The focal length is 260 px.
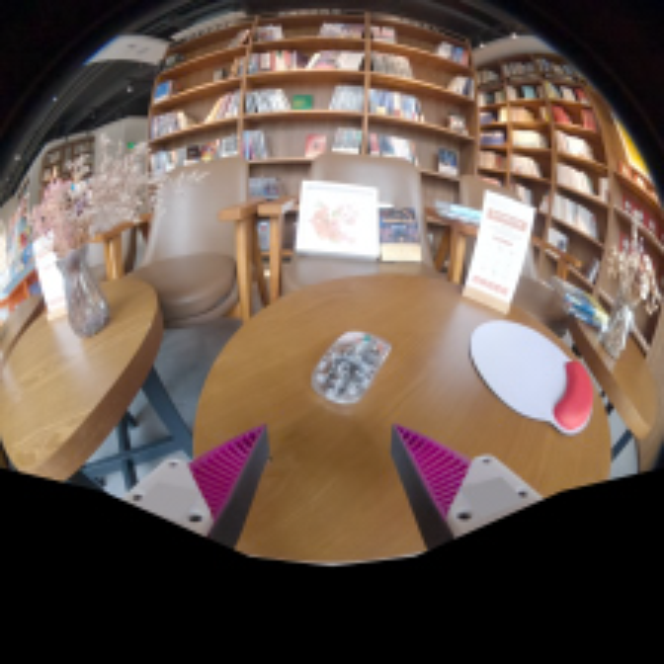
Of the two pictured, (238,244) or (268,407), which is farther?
(238,244)

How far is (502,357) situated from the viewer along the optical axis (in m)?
0.32

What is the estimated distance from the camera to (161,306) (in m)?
0.60

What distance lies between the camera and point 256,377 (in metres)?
0.28

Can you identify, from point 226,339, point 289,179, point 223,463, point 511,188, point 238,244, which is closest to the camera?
point 223,463

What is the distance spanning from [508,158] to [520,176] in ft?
0.94

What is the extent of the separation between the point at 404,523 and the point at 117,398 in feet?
1.14

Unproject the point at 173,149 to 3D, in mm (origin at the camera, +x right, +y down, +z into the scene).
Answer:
(-1381, -1576, 1478)

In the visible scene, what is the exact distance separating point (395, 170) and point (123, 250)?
1.25 metres

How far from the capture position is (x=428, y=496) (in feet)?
0.26

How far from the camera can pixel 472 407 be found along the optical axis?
25.2cm

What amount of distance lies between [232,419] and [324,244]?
0.78 m

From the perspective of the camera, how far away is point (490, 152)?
7.866 feet

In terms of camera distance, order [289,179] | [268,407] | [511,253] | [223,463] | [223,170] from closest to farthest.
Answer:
[223,463]
[268,407]
[511,253]
[223,170]
[289,179]

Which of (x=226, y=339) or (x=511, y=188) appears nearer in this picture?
(x=226, y=339)

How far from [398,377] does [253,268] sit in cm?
110.4

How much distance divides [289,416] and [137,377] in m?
0.24

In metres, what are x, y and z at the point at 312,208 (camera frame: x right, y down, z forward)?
(-0.072, -0.450, 0.884)

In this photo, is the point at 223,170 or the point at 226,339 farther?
the point at 226,339

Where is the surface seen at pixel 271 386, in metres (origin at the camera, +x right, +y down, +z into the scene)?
(-0.065, 0.060, 0.268)

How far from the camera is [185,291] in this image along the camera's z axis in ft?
2.11

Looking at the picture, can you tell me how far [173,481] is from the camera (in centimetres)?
7.7

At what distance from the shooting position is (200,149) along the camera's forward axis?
1501 millimetres
